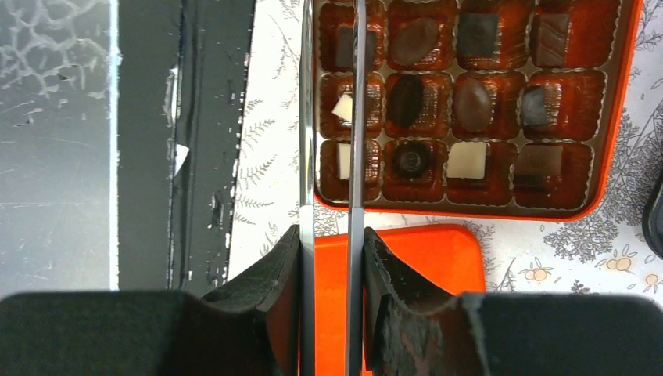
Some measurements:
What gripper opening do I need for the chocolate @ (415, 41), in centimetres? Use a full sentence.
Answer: The real-world width of the chocolate @ (415, 41) is close to 2.5 centimetres.
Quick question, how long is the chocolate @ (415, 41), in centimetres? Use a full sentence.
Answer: Taking its longest dimension, the chocolate @ (415, 41) measures about 3.7 centimetres.
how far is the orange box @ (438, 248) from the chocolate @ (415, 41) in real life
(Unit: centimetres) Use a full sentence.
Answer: Going straight from the chocolate @ (415, 41) to the orange box @ (438, 248) covers 15.9 centimetres.
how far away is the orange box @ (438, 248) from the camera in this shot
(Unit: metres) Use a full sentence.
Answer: The depth of the orange box @ (438, 248) is 0.277 metres.
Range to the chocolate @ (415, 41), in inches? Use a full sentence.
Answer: The depth of the chocolate @ (415, 41) is 9.0 inches.
